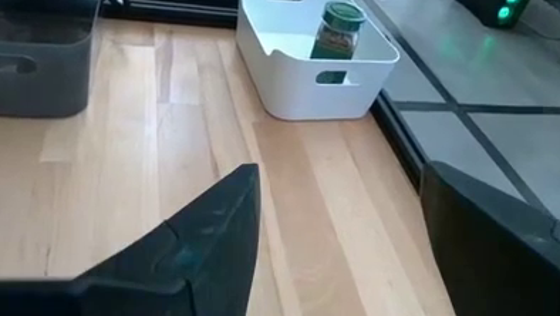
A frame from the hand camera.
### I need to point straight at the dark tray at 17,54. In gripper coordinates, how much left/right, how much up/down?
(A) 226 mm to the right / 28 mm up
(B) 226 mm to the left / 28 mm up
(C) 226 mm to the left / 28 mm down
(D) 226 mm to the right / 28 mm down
(C)

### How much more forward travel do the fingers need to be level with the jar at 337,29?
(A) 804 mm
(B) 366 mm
(B)

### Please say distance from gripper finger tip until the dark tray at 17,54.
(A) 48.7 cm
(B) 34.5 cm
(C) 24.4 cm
(B)

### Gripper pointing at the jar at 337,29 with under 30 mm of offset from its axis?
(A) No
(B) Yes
(A)

